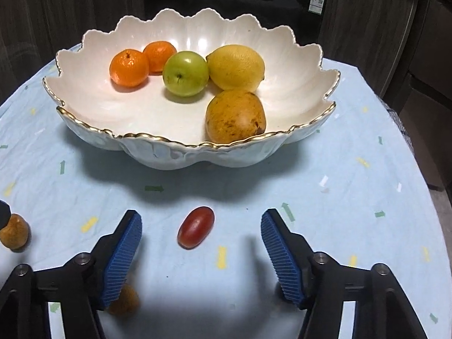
Q1. Which has the shorter real-world length, the small red oval fruit @ <198, 222> or the green apple?
A1. small red oval fruit

Q2. For the speckled yellow fruit @ <235, 116> to reach the location of the green apple @ <186, 75>, what distances along the camera's left/right, up/down and forward/back are needed? (Unit: inches)
A2. left 1.5, up 2.0, forward 2.1

Q3. i need to know: does the green apple go farther from the camera or closer to the camera when it's moved to the small red oval fruit @ <198, 222>?
A3. closer

Q4. Image-space vertical direction needed to move the small red oval fruit @ <198, 222> onto the speckled yellow fruit @ <235, 116>: up or down?
A4. up

